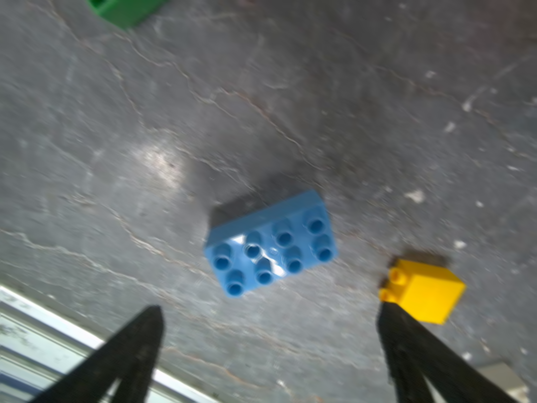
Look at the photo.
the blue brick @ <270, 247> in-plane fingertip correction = Left by 0.0 inches, then up by 0.6 inches.
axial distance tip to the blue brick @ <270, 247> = 1.1 inches.
